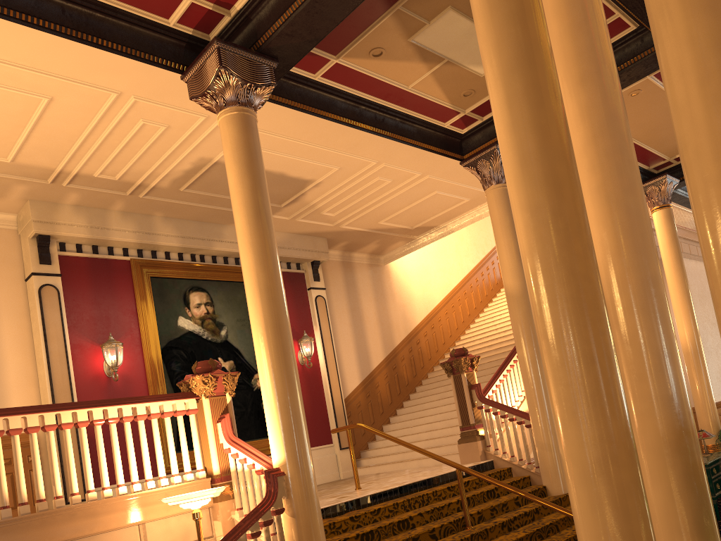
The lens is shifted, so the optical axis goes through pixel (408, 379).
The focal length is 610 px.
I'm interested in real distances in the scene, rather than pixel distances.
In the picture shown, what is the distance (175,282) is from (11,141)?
3.40 m

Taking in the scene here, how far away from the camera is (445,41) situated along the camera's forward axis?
657cm

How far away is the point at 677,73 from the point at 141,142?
697 centimetres

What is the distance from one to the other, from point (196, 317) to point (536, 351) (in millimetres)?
5704

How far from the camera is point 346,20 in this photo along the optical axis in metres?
5.95

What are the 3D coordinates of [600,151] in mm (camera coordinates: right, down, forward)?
(1093, -1321, 3551)

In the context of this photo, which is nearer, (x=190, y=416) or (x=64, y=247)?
(x=190, y=416)

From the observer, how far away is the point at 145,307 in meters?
9.68

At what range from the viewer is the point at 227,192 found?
942 centimetres

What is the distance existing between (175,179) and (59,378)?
3.21m

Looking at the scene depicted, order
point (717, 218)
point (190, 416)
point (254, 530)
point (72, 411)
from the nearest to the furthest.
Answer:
point (717, 218) → point (254, 530) → point (72, 411) → point (190, 416)

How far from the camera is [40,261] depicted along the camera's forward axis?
8.66 meters

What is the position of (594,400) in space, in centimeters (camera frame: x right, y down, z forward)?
(85, 10, 281)

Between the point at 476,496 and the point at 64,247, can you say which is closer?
the point at 476,496

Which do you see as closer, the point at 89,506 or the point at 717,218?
the point at 717,218

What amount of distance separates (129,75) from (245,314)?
512cm

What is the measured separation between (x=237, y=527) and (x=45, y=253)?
6.14 metres

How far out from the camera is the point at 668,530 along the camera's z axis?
11.2 ft

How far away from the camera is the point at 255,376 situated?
431 inches

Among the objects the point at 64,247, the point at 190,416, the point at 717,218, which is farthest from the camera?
the point at 64,247

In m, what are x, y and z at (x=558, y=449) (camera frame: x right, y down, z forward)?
(2.07, 0.96, 8.44)

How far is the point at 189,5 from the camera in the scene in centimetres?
537

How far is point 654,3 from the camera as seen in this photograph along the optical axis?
2.53 metres
